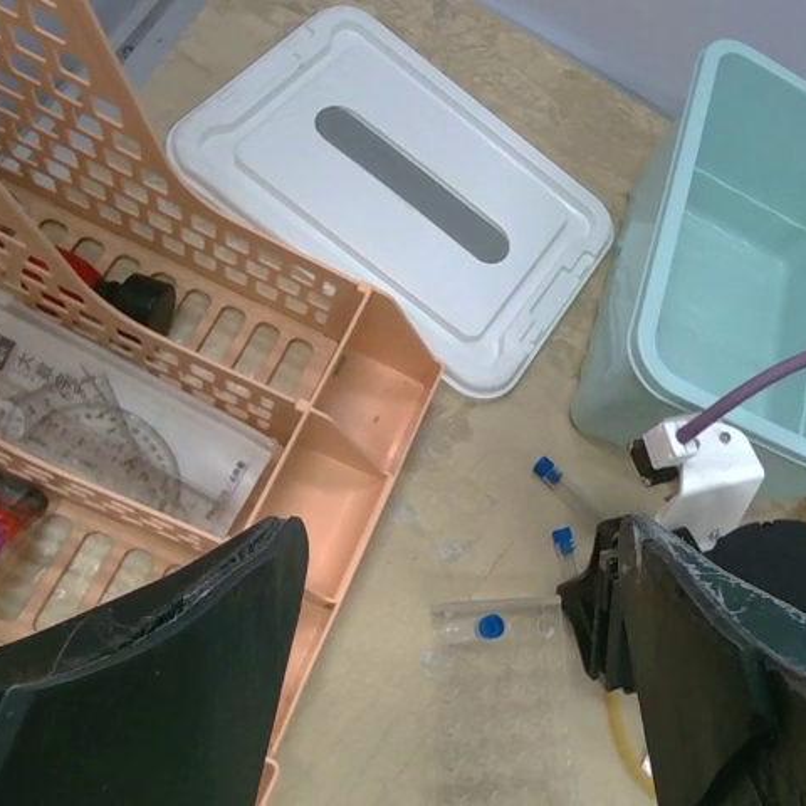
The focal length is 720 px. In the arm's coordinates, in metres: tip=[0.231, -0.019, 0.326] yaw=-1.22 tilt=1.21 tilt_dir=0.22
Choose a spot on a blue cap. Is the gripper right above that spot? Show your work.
Blue cap: at (543, 469)
Spot straight below the gripper: (301, 628)
Gap right in the picture: about 0.152 m
Gap up in the picture: about 0.110 m
Picture right, in the arm's axes = (cos(yaw), sin(yaw)) = (cos(-1.22), sin(-1.22)) = (0.344, -0.939)
Picture up, in the arm's axes = (-sin(yaw), cos(yaw)) = (0.939, 0.344)
Move = gap right * picture right + gap up * picture up = 0.152 * (0.344, -0.939) + 0.110 * (0.939, 0.344) = (0.156, -0.105) m
Target = tip + move = (0.231, -0.019) + (0.156, -0.105) = (0.387, -0.124) m
Distance to move = sqrt(0.156^2 + (-0.105)^2) = 0.188 m
Lined up (within 0.02 m)? 0.188 >= 0.02, so no
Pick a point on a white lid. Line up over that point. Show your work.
White lid: at (341, 146)
Spot straight below the gripper: (301, 628)
Gap right in the picture: about -0.007 m, ignoring height (the point only appears right of the landing spot because of the viewpoint)
Gap up in the picture: about 0.331 m
Picture right, in the arm's axes = (cos(yaw), sin(yaw)) = (cos(-1.22), sin(-1.22)) = (0.344, -0.939)
Picture up, in the arm's axes = (-sin(yaw), cos(yaw)) = (0.939, 0.344)
Move = gap right * picture right + gap up * picture up = -0.007 * (0.344, -0.939) + 0.331 * (0.939, 0.344) = (0.308, 0.120) m
Target = tip + move = (0.231, -0.019) + (0.308, 0.120) = (0.539, 0.101) m
Distance to move = sqrt(0.308^2 + 0.120^2) = 0.331 m
Already lined up (within 0.02 m)? 0.331 >= 0.02, so no
